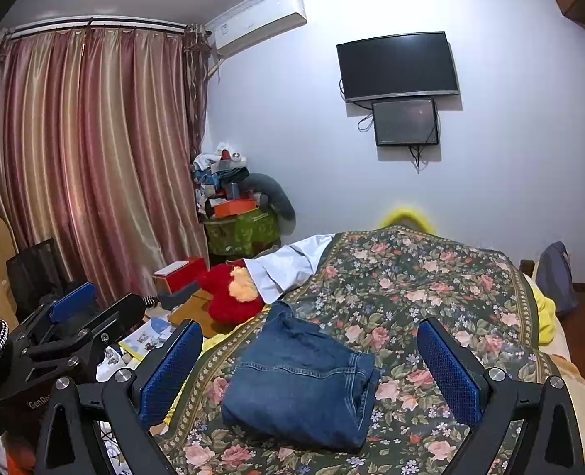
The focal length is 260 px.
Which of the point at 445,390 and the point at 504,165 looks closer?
the point at 445,390

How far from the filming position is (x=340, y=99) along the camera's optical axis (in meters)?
1.56

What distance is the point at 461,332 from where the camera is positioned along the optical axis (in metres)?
0.43

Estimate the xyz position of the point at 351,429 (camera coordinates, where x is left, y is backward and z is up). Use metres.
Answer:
(-0.075, -0.266, -0.260)

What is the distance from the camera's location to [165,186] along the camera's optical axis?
5.933 ft

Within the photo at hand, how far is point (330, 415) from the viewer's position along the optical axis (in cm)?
29.6

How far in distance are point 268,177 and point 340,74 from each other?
0.93 metres

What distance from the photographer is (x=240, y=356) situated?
1.687 feet

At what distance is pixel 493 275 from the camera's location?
58.7cm

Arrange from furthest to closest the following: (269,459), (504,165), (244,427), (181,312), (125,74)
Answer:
(125,74) → (504,165) → (181,312) → (244,427) → (269,459)

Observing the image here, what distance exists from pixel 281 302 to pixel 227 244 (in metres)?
1.36

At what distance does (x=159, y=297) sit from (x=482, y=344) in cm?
138.0

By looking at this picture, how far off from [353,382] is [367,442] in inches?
4.17

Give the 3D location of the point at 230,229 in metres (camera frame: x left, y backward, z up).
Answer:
(0.453, -1.823, 0.058)

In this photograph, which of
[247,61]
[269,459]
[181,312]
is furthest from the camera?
[247,61]

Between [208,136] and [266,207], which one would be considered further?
[208,136]

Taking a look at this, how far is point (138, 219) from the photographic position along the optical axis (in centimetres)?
164.1

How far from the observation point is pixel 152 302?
4.097 ft

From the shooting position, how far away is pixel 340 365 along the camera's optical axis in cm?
39.8

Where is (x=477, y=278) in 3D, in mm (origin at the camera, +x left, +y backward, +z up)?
(-535, -590, -117)

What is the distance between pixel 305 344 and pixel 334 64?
177.5cm

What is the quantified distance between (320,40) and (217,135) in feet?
4.19

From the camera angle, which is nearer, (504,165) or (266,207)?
(504,165)
